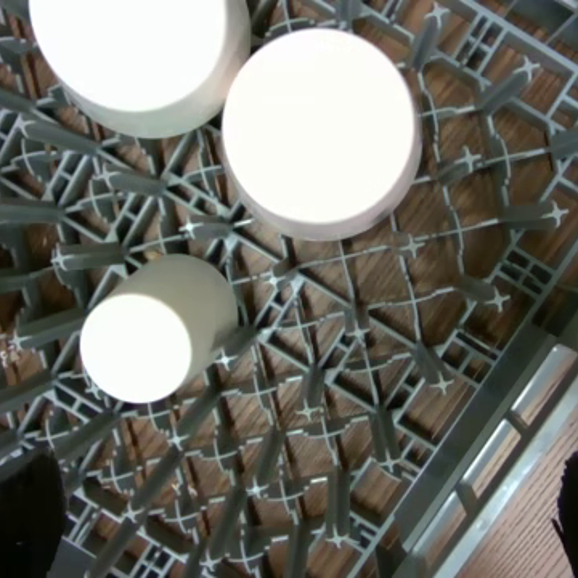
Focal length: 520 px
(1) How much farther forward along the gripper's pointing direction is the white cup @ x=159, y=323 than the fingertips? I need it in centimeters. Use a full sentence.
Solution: The fingertips would draw even with the white cup @ x=159, y=323 after a forward move of 15.3 cm.
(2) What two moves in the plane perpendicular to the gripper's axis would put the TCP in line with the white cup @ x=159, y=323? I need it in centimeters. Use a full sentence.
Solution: The alignment correction needed for the white cup @ x=159, y=323 in the tool frame is 7.5 cm to the left and 5.2 cm down.
